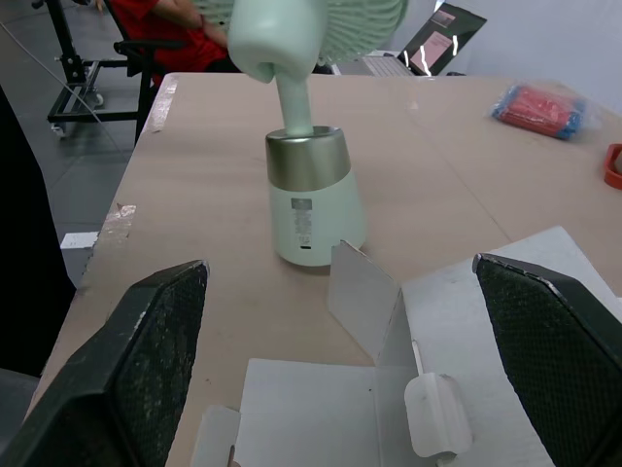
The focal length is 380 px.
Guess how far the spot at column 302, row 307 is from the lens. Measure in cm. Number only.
28.7

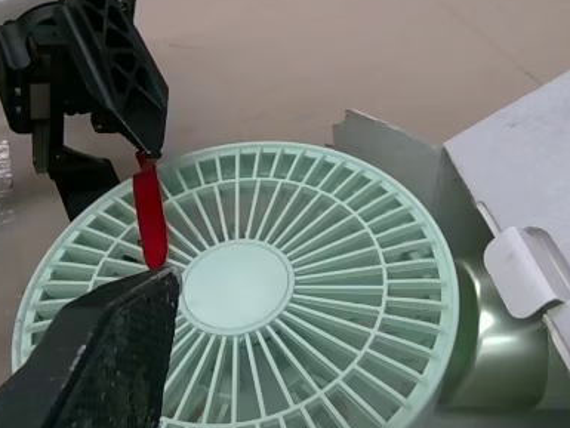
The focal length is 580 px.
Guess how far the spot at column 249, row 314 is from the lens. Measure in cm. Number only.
16.3

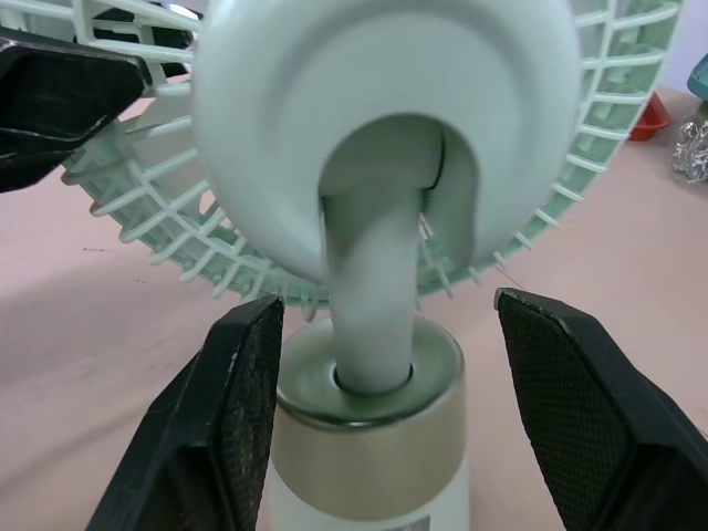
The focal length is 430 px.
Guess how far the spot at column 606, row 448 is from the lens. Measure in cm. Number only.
6.1

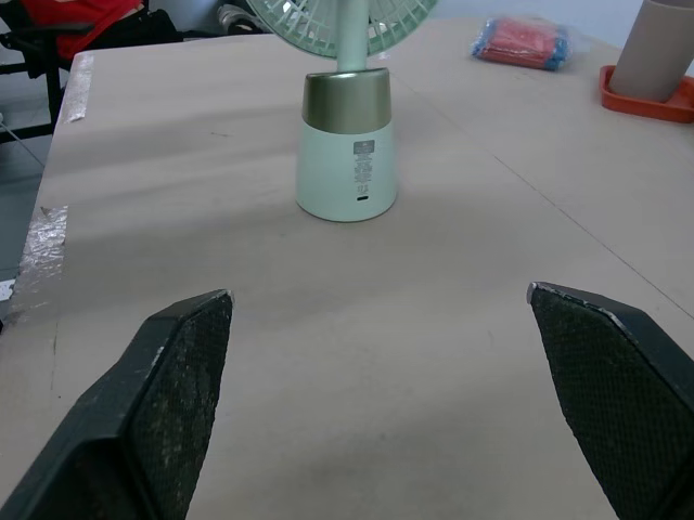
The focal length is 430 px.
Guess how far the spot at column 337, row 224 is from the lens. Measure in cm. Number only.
30.7

